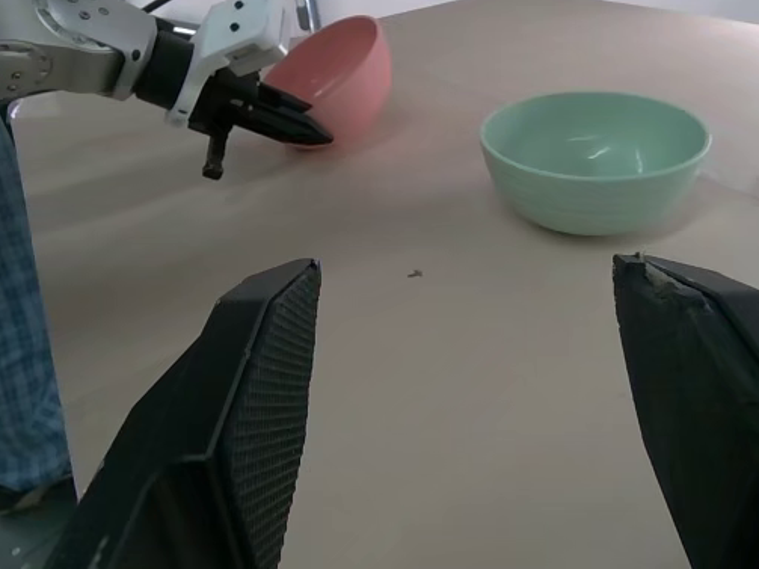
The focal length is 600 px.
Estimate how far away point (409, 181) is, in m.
0.422
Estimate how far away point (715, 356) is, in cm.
6.8
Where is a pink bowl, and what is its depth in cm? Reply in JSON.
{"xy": [350, 104], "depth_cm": 45.2}
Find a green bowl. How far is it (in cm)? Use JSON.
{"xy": [581, 162], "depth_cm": 40.2}
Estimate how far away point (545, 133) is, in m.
0.401
